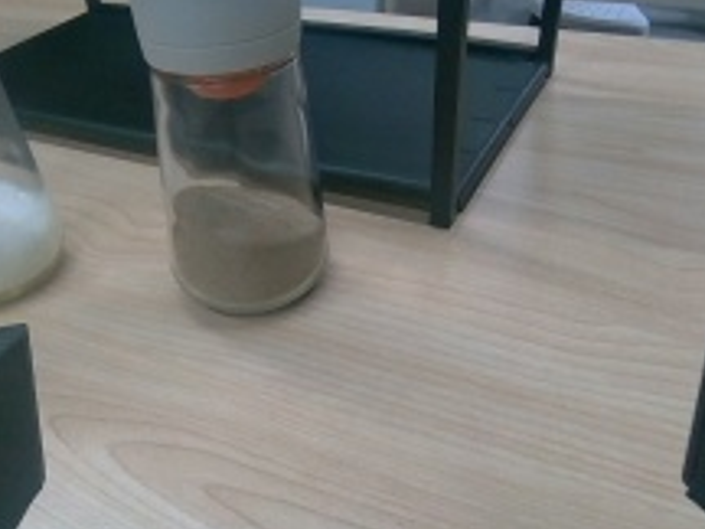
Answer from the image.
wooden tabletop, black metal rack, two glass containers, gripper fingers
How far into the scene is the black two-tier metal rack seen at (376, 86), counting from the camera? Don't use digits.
four hundred seventy-five millimetres
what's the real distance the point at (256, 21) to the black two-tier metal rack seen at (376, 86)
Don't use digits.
two hundred fifty millimetres
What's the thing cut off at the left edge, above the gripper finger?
It's a clear glass container with something white in the bottom.
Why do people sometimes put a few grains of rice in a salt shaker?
The rice soaks up moisture so the salt doesn't clump.
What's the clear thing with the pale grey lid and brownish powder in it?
It's a glass seasoning jar, partly filled with a grey-brown powder.
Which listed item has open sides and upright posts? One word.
Rack
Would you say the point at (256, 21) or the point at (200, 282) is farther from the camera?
the point at (200, 282)
